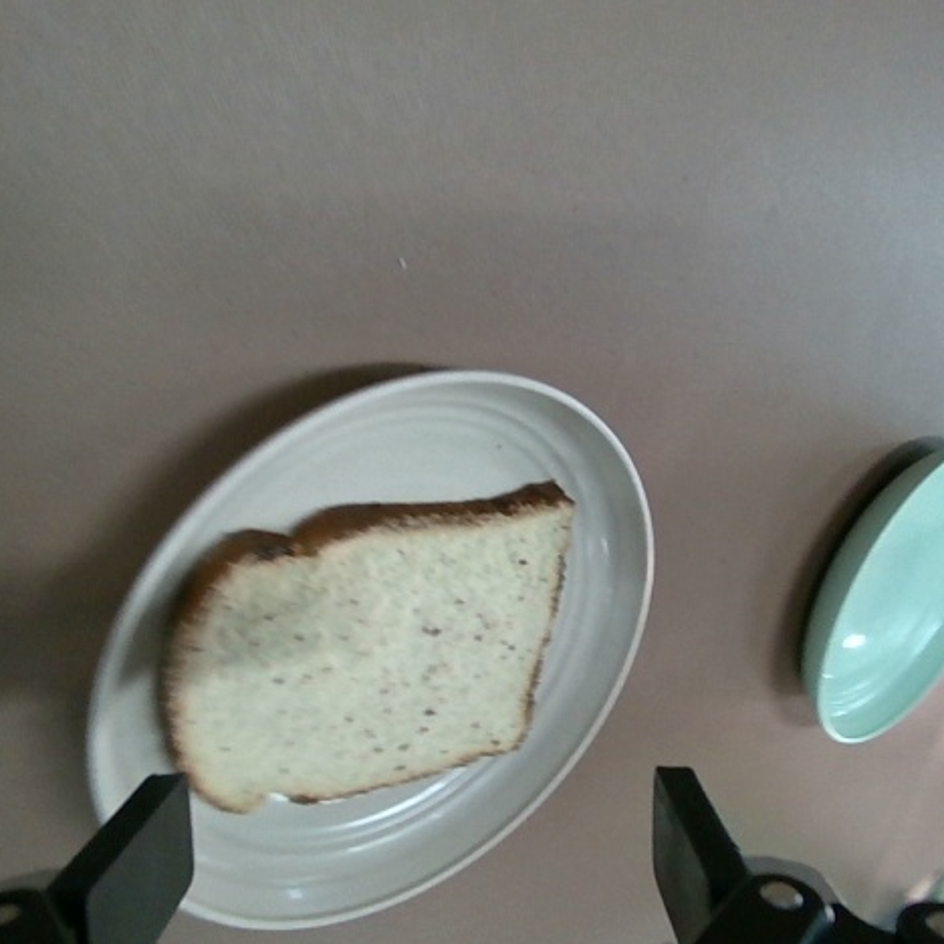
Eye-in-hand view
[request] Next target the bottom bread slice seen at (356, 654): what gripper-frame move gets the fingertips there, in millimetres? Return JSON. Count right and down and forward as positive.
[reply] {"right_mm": -28, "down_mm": -4, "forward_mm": 82}
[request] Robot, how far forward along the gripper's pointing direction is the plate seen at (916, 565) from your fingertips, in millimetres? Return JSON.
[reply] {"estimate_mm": 333}
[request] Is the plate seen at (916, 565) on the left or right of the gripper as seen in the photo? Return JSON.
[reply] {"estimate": "right"}
